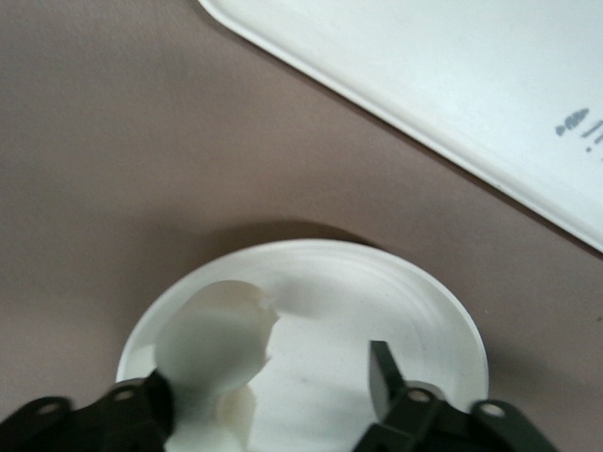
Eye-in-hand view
what depth is the plate seen at (415, 311) at
Roughly is fine. Don't use digits. (Use "missing" if it's out of view.)
One hundred ninety-eight millimetres

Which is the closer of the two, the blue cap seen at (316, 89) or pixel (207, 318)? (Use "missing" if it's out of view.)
missing

